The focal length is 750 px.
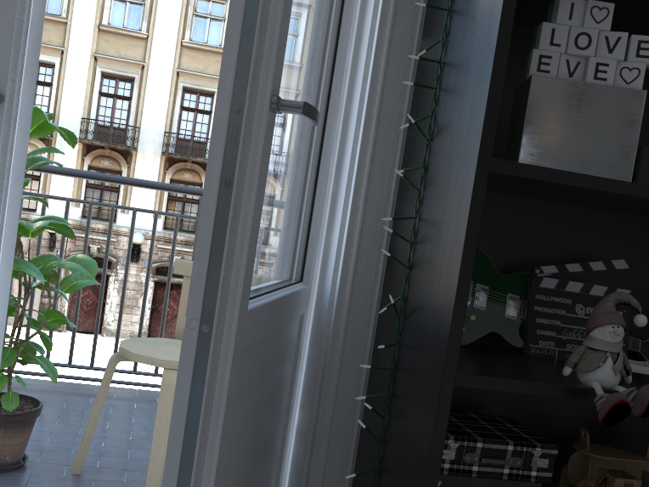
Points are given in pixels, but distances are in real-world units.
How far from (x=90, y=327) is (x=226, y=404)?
76.5 ft

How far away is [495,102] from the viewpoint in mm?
1035

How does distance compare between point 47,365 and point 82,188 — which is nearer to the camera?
point 47,365

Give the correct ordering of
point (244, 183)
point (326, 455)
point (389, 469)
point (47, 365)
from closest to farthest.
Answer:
point (244, 183)
point (389, 469)
point (326, 455)
point (47, 365)

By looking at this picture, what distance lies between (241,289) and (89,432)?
1.71 meters

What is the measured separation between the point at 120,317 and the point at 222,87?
106 inches

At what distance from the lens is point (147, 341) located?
2551mm

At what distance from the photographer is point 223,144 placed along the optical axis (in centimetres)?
93

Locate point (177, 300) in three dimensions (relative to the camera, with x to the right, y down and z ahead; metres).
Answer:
(-4.63, 1.79, 23.53)

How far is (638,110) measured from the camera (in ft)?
3.65

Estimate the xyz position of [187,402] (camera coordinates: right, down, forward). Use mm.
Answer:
(-173, 200, 942)

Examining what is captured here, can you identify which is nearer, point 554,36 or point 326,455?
point 554,36

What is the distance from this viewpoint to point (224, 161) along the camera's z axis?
0.93 meters

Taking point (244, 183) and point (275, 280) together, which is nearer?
point (244, 183)

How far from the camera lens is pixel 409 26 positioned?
1377 mm

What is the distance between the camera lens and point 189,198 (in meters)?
23.5

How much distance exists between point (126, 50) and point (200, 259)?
23.3m

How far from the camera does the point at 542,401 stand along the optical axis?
4.75 ft

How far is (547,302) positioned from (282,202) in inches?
20.7

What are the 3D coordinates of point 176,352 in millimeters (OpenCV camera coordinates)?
(-484, 355, 2439)

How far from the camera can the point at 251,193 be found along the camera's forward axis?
92 cm

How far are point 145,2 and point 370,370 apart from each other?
2334cm

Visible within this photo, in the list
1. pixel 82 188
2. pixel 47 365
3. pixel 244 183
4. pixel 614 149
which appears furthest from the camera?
pixel 82 188
